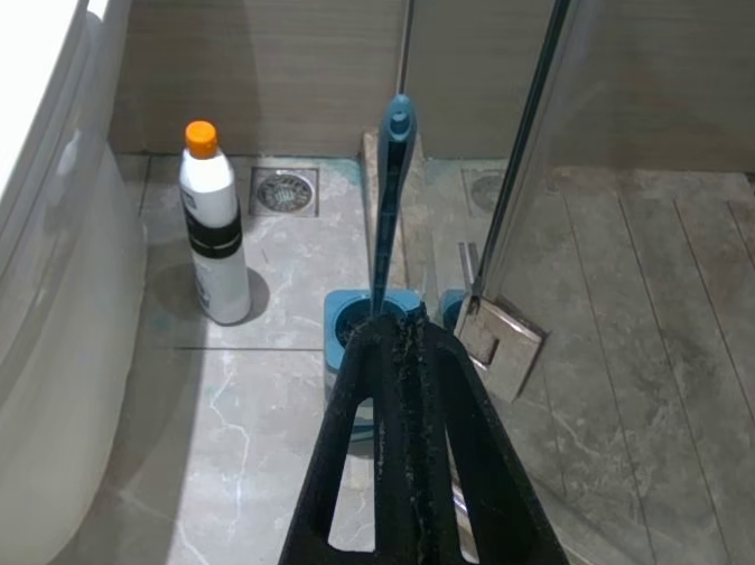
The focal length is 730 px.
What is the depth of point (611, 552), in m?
0.675
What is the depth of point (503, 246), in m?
0.493
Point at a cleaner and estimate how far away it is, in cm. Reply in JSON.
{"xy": [214, 229], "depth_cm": 79.9}
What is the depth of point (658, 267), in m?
0.426
